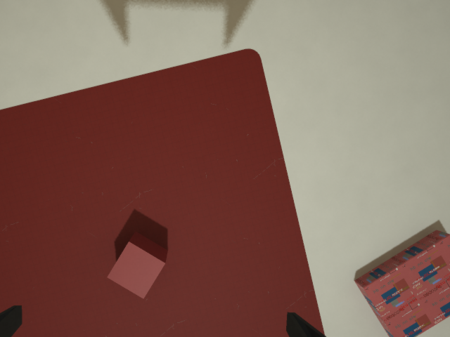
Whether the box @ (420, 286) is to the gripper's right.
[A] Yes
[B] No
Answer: [A]
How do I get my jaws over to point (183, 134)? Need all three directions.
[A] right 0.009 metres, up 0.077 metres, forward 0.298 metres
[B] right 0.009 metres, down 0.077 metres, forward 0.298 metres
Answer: [A]
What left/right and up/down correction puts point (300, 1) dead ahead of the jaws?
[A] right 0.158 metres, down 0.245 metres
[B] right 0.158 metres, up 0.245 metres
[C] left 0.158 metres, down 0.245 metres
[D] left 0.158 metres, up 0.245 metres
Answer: [B]
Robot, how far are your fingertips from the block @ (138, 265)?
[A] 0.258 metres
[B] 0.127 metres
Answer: [A]
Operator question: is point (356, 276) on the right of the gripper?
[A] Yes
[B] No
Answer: [A]
